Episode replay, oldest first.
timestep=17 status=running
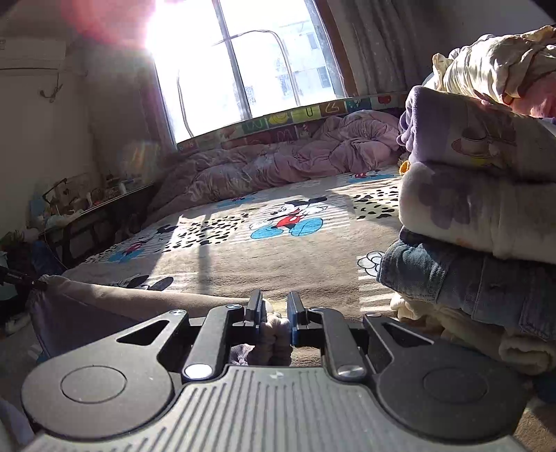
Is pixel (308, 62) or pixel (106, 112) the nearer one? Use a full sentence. Between pixel (308, 62) and pixel (106, 112), the one closer to the camera is pixel (308, 62).
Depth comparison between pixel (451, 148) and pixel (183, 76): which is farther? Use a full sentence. Of the pair pixel (451, 148) and pixel (183, 76), the one farther out is pixel (183, 76).
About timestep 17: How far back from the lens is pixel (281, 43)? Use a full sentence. Relative to the camera, pixel (281, 43) sits at a depth of 1.37 m.
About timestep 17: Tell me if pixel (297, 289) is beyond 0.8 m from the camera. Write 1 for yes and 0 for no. 0
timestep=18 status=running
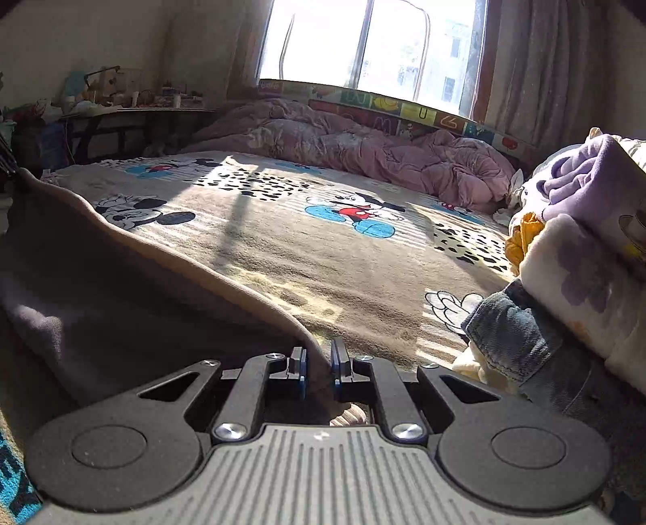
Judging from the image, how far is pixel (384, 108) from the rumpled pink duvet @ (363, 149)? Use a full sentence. The vector from pixel (384, 108) to the rumpled pink duvet @ (363, 149) has a length of 0.39 m.
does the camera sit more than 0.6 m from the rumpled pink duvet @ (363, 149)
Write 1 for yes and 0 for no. 1
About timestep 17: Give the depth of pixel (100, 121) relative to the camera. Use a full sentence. The picture puts pixel (100, 121) at a depth of 1.76 m.
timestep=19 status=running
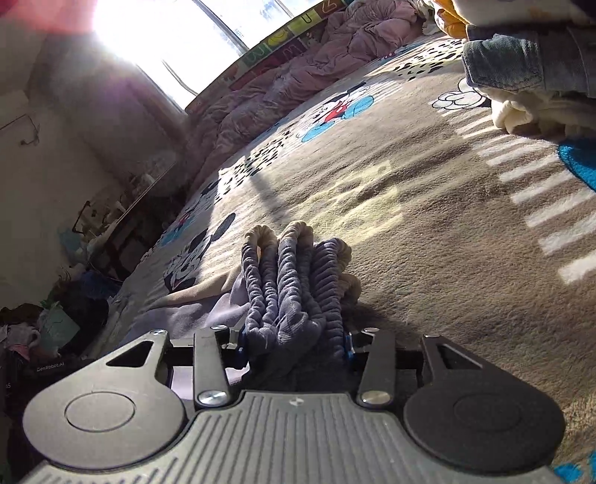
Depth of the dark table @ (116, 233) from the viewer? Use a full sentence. From the viewpoint of this photo, the dark table @ (116, 233) is 1.28 m away.
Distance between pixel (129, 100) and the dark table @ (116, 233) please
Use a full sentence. The real-world distance between pixel (129, 100) and the dark table @ (116, 233) is approximately 1.05 m.
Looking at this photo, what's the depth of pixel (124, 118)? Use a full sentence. In camera coordinates, pixel (124, 118) has a depth of 1.61 m.
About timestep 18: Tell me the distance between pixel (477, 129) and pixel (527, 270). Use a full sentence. distance from pixel (477, 129) to pixel (527, 270) is roughly 1.44 m
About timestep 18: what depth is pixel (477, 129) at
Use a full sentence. The z-distance from the camera to pixel (477, 129) is 1.25 m.
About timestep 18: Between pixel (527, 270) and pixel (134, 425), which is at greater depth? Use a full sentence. Of pixel (527, 270) and pixel (134, 425), the camera is farther from pixel (527, 270).
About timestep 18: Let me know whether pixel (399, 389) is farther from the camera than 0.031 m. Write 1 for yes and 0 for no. 1
